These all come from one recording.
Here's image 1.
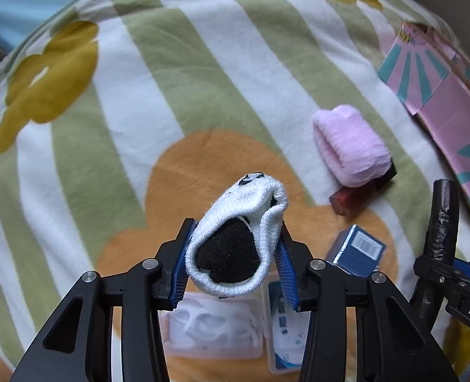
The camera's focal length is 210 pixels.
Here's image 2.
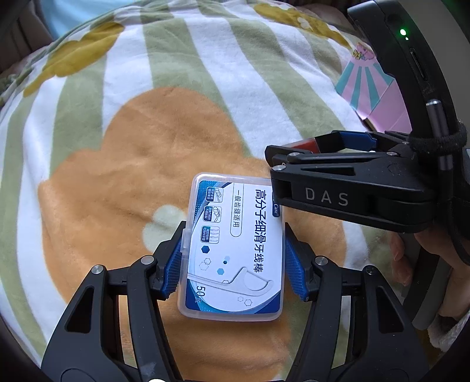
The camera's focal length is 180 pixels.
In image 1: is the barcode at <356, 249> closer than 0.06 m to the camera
No.
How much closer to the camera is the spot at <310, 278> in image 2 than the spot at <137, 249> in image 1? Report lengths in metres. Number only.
0.078
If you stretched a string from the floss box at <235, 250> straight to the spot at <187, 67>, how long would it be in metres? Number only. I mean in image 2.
0.216
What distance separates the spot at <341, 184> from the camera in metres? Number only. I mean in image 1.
0.174
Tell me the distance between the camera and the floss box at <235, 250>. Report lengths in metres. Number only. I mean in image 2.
0.094
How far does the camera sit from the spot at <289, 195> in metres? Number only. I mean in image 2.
0.092
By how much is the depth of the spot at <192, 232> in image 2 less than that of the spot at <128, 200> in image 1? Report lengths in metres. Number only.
0.063
